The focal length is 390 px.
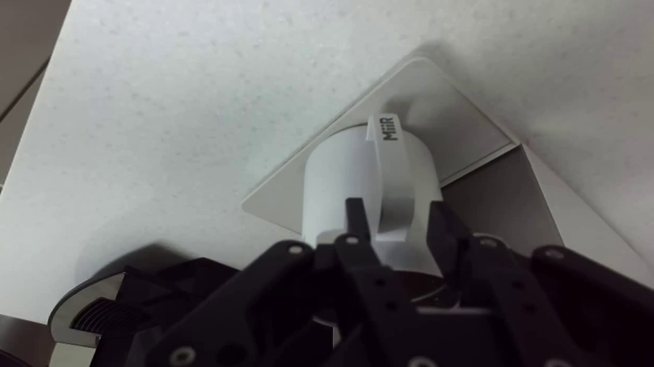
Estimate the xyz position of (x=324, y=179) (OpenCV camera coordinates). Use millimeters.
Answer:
(-1, -2, 215)

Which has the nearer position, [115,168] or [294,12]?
[294,12]

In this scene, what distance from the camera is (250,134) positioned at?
273mm

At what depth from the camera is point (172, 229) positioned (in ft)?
1.23

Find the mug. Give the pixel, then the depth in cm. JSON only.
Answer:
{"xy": [334, 175], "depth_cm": 21.0}

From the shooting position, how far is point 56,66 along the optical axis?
234 mm

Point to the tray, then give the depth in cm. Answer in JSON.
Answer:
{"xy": [453, 116], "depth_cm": 22.7}

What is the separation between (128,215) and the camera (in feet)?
1.18

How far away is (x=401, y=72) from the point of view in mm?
203

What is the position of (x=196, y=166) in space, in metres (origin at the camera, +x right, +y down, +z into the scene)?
(-0.102, -0.013, 0.302)

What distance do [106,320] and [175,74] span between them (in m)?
0.36

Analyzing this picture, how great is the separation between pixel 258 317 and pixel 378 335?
1.24 inches

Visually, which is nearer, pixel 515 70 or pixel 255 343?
pixel 255 343

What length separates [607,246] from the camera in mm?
278

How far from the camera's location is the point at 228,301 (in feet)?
0.31

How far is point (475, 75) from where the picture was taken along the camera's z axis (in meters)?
0.23

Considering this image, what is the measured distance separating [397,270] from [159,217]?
26.6 cm

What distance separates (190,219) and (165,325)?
14.2 cm

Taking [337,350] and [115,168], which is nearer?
[337,350]
